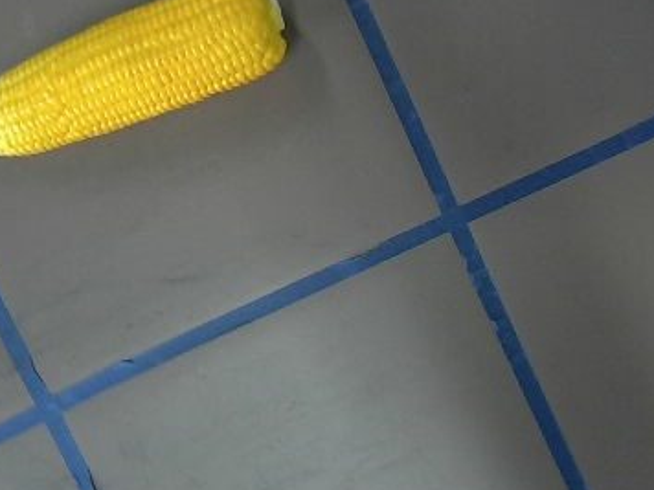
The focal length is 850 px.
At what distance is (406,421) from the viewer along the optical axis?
447 mm

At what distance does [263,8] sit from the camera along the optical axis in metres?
0.399

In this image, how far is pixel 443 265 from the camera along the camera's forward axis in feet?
1.444

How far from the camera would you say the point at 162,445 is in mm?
457

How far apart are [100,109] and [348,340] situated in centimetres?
16.9

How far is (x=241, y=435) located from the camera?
1.488 feet

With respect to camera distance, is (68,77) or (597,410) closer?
(68,77)

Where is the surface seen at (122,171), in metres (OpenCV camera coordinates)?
(-0.106, -0.038, 0.450)

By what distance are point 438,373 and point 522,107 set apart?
0.145 metres

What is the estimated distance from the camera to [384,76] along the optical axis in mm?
436

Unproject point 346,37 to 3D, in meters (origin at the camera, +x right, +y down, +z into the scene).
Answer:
(0.010, -0.107, 0.436)

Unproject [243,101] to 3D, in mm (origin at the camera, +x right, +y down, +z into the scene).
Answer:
(-43, -74, 443)

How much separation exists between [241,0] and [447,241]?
157 millimetres

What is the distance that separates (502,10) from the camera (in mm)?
429

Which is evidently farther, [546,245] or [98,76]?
[546,245]

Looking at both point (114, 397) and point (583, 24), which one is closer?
point (583, 24)

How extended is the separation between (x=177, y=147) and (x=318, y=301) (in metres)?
0.109

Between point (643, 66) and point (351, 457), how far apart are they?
254 mm

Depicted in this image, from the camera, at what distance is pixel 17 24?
0.449 metres

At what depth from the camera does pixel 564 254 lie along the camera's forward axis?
17.12 inches

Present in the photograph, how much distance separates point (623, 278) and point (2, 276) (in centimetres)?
32.5
